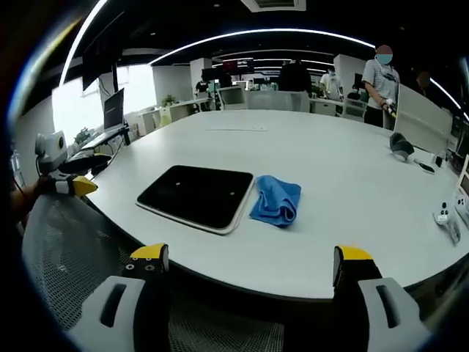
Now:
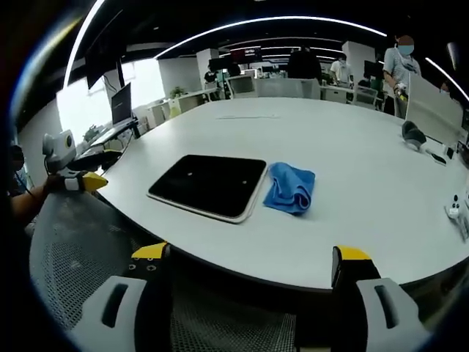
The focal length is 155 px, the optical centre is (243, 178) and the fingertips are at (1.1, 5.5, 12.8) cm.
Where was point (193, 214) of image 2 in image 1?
[181, 224]
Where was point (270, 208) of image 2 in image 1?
[256, 220]
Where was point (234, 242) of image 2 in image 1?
[220, 253]
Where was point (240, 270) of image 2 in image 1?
[228, 281]
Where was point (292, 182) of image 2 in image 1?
[278, 195]
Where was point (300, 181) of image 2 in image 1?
[285, 194]
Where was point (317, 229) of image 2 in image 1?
[303, 241]
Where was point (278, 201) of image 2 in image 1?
[264, 213]
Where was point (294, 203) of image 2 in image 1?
[280, 215]
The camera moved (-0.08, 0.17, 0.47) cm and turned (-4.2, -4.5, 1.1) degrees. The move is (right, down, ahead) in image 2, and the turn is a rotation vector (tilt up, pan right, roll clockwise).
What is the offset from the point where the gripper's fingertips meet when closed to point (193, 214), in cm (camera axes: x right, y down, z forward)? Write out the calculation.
Match in image 1: (181, 224)
Lens distortion: small
Without the rotation = (181, 224) rotated by (4.2, 4.5, -1.1) degrees = (196, 212)
Disparity in x = 196 - 193 = 3 px, too small to triangulate
Estimated depth ≈ 23.8 cm
Right of the camera ≈ -8.1 cm
Down from the camera ≈ 5.9 cm
Offset = (right, down, depth) - fingertips = (-8.1, 5.9, 23.8) - (1.1, 5.5, 12.8) = (-9.2, 0.4, 11.0) cm
If I closed now, would that point be between the fingertips? no
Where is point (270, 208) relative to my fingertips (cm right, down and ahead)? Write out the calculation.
Match in image 1: (256, 220)
Lens distortion: small
Without the rotation = (256, 220) rotated by (4.2, 4.5, -1.1) degrees = (269, 208)
Disparity in x = 269 - 270 = -1 px, too small to triangulate
Estimated depth ≈ 22.9 cm
Right of the camera ≈ 4.1 cm
Down from the camera ≈ 4.6 cm
Offset = (right, down, depth) - fingertips = (4.1, 4.6, 22.9) - (1.1, 5.5, 12.8) = (3.0, -0.9, 10.1) cm
If I closed now, would that point be between the fingertips? no
